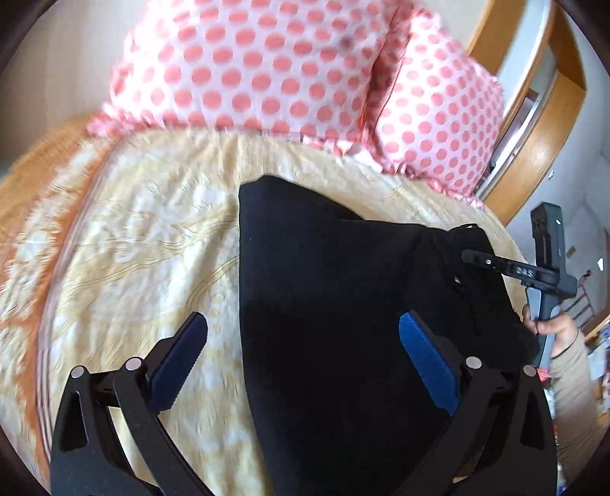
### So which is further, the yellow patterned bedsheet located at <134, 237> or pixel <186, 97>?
pixel <186, 97>

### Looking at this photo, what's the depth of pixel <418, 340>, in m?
0.088

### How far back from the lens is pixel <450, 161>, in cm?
43.0

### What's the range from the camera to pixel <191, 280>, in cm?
14.9

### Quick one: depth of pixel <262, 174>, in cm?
26.4

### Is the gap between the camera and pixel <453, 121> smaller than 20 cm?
No.

